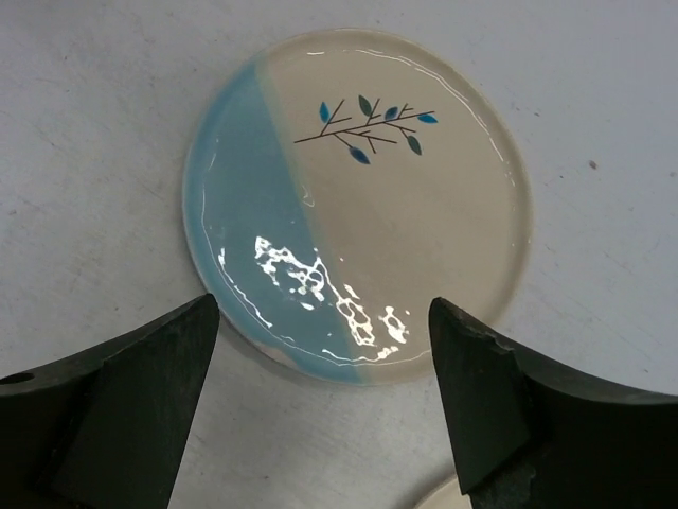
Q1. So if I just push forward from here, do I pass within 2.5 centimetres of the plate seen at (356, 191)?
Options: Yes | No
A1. No

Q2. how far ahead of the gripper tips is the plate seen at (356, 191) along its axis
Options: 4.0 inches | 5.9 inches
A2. 4.0 inches

